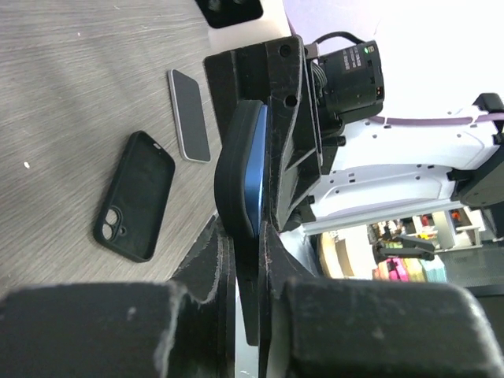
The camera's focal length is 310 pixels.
Lateral shift needed to align the end effector with the empty black case @ (135,195), in mm?
=> 130 left
Are my finger tips less than 100 mm off from the phone case @ (231,161)?
=> Yep.
how far ahead of the gripper tips is the empty black case @ (135,195) along its axis
Use mm. Leave out the unit.
=> 142
